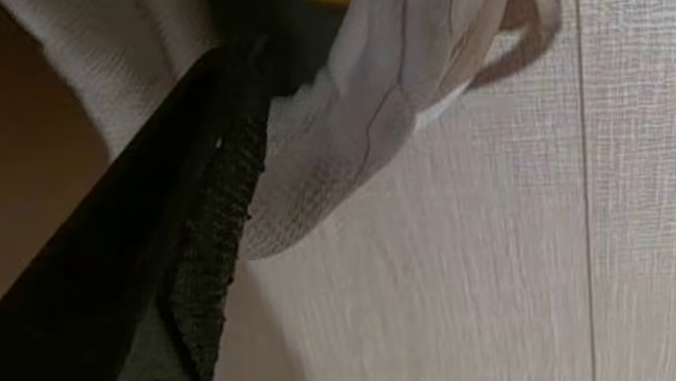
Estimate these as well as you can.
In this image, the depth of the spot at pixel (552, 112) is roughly 0.257 meters.
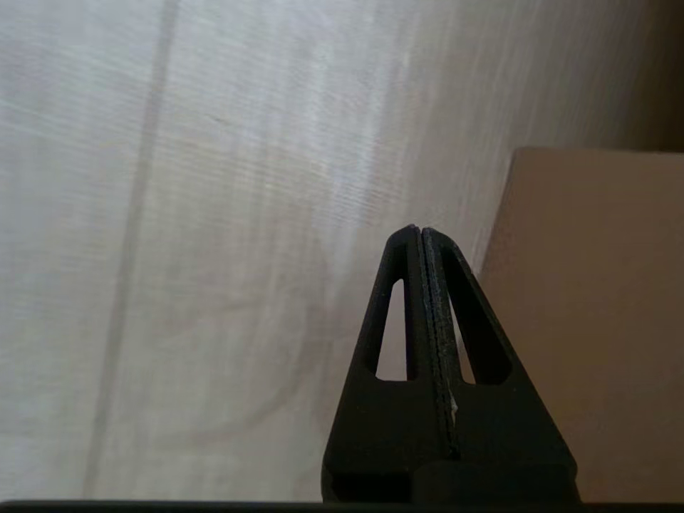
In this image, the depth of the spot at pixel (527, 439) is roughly 0.070 meters.
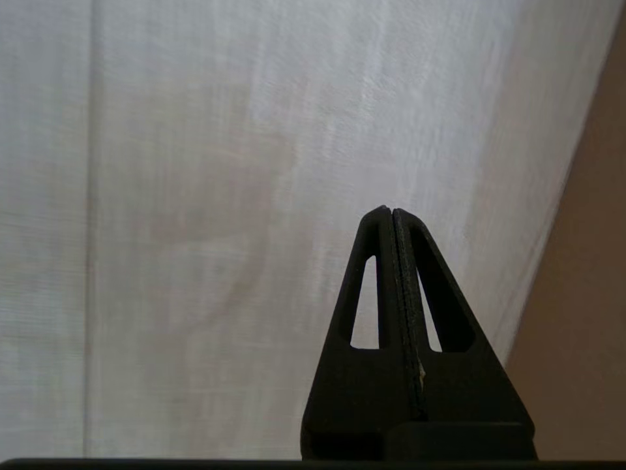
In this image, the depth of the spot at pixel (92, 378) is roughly 0.188 meters.
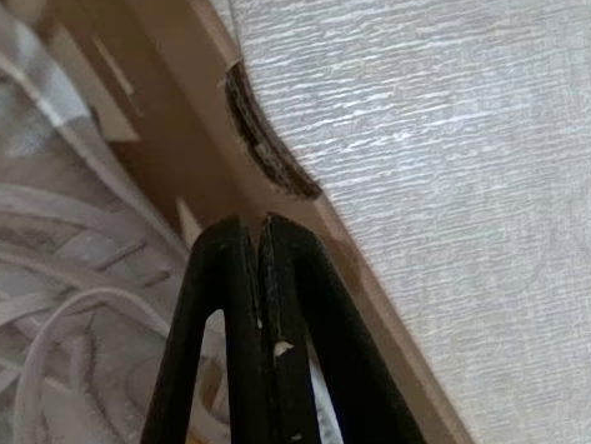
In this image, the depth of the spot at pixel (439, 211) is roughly 0.287 meters.
